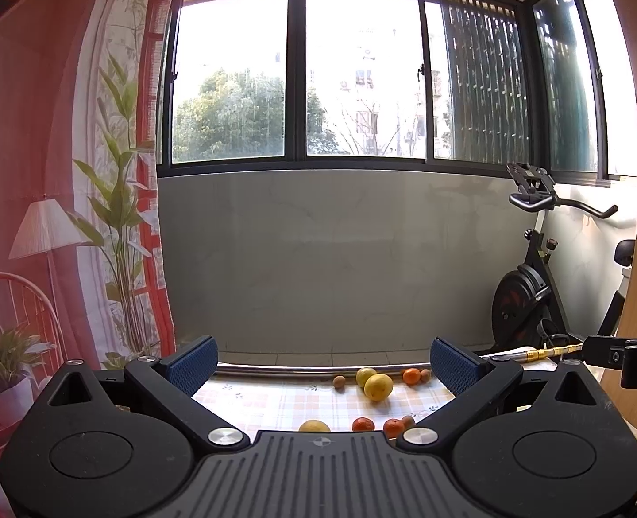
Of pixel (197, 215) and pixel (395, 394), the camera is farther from pixel (197, 215).
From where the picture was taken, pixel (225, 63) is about 1.6 m away.
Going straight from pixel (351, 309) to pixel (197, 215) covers 1.0 m.
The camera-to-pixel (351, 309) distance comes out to 1.7 m.
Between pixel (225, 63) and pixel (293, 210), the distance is 1.0 m.
